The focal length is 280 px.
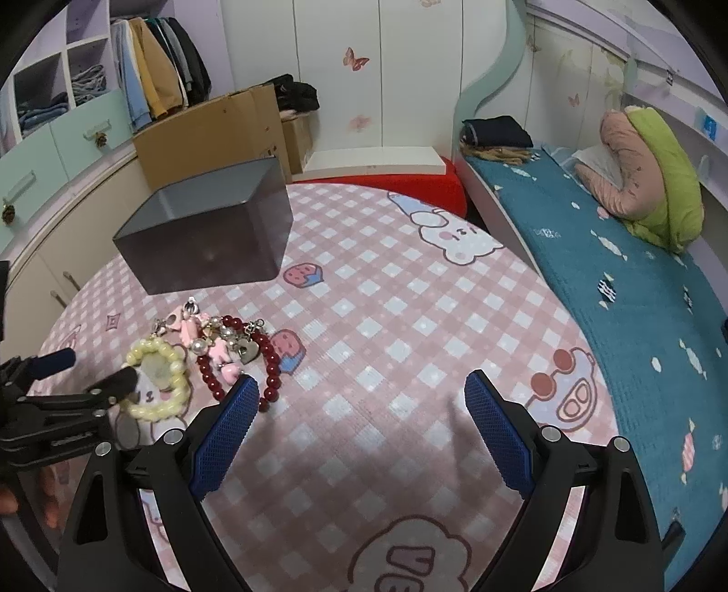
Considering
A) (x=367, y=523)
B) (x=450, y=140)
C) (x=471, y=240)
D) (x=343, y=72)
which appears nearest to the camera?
(x=367, y=523)

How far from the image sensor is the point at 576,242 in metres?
0.671

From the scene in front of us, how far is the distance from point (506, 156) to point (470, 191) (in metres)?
0.253

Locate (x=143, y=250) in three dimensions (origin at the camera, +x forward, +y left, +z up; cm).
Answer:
(17.7, 17.5, 4.3)

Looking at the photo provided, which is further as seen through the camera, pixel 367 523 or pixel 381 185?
pixel 381 185

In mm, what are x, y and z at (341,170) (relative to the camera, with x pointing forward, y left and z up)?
(1158, 79, 588)

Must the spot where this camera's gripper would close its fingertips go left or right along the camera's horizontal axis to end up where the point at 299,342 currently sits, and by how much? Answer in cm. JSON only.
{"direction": "left", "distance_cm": 3.8}

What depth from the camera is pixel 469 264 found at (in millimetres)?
206

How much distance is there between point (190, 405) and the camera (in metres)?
0.143

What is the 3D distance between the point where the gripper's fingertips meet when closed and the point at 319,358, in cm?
4.1

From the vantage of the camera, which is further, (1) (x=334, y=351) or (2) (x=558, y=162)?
(2) (x=558, y=162)

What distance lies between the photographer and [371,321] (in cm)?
17.7

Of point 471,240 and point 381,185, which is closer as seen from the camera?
point 471,240

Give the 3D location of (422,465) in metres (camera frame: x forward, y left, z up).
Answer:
(0.117, -0.030, -0.078)

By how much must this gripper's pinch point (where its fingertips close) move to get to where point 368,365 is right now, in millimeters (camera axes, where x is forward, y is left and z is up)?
(28, -4, 1)

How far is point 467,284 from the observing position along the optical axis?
0.192 metres

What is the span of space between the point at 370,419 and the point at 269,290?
0.397 ft

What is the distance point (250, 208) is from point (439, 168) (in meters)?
1.178

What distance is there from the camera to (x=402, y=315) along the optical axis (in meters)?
0.179

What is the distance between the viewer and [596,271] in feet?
1.918

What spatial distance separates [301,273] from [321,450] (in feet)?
0.435

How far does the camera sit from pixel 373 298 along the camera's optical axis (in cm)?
19.1

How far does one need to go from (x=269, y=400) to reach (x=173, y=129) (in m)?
0.904

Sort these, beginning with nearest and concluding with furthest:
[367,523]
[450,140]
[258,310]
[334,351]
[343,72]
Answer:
[367,523] < [334,351] < [258,310] < [343,72] < [450,140]

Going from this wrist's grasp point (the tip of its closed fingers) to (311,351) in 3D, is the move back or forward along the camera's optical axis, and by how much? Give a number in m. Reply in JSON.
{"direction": "forward", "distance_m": 0.036}

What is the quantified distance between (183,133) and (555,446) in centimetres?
98.2

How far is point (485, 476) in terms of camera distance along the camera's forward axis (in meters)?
0.108
